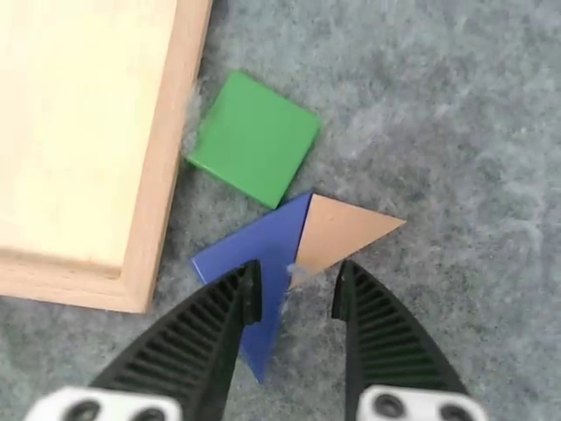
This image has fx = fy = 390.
1. Checking: how far is the tan triangle at (342, 231) from my camera right now, in cm?
13.9 cm
2. What is the depth value of the green square at (252, 138), in cm?
13.7 cm
3. How far is the tan triangle at (342, 231) away from the green square at (252, 138), in cm?
4.5 cm
4. How far into the scene is pixel (254, 28), counting from the camera, in cm?
14.2 cm
5. Pixel (245, 132) from pixel (248, 349), distance, in cm?
7.3 cm
6. If you measured from the camera, would pixel (40, 335) or pixel (431, 99) be closer?
pixel (40, 335)
7. I'd like the distance from the camera to pixel (248, 349). Use cm.
13.1 cm
8. Report the depth value at pixel (92, 40). Use cm.
13.6 cm
